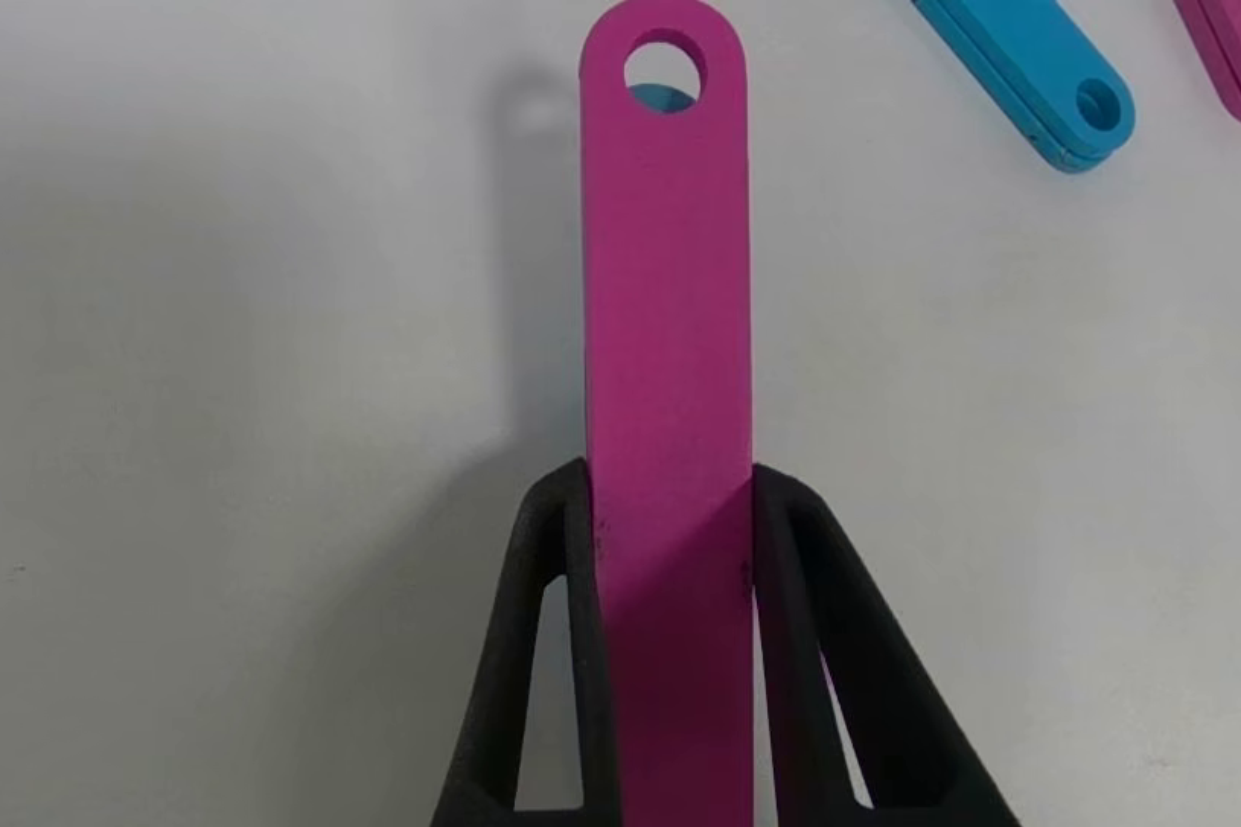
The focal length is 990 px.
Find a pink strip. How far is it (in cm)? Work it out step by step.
Location: (667, 276)
Opposite edges: (593, 491), (749, 488)
Span in the image = √((749 - 593)² + (491 - 488)²) = 156 px
Actual span ≈ 1.9 cm
Distance = focal length · actual span / span in the image = 990 · 1.9 / 156 = 12.1 cm
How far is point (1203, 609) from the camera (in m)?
0.177
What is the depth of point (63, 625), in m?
0.119
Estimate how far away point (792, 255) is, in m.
0.160
